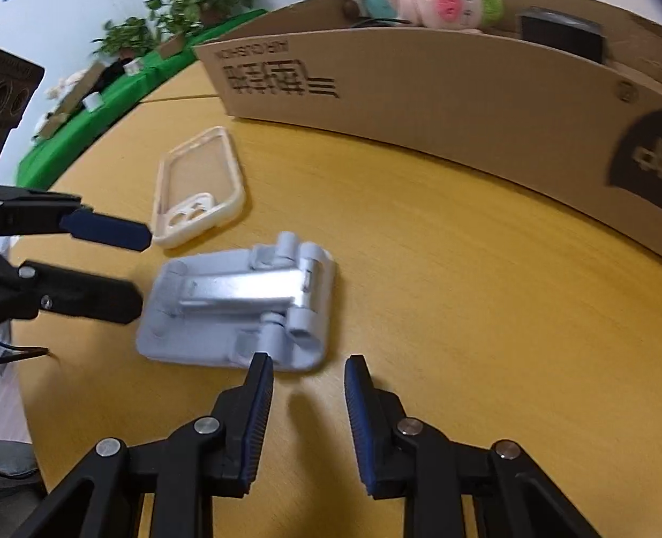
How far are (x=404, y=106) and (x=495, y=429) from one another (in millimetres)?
183

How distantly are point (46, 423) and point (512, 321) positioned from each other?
1.041 feet

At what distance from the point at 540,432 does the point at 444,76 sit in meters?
0.180

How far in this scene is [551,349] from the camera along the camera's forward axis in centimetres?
11.9

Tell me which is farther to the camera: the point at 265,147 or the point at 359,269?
the point at 265,147

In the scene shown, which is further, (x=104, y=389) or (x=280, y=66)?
(x=280, y=66)

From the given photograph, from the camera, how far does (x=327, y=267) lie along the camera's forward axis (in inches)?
6.20

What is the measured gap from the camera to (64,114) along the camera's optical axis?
0.980 meters

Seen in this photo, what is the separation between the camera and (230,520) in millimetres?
110

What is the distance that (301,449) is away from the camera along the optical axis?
12.5 centimetres

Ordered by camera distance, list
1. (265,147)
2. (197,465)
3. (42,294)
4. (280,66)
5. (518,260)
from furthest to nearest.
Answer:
(265,147), (280,66), (518,260), (42,294), (197,465)

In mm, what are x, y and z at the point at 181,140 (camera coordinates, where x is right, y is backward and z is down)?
(-176, -343, -156)

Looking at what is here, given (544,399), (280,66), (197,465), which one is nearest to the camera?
(197,465)

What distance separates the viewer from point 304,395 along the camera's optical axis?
14.0cm

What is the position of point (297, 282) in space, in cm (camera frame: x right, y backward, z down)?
(-1.5, -14.5, 0.6)

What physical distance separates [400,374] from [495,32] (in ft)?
1.452

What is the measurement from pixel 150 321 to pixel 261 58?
0.691 ft

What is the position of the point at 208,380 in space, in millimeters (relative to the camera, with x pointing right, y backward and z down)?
(-63, -154, 58)

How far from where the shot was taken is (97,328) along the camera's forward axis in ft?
0.651

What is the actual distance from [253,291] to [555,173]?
0.174 meters

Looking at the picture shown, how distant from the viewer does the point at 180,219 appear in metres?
0.241

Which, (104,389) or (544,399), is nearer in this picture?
(544,399)

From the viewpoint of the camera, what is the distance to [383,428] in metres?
0.081
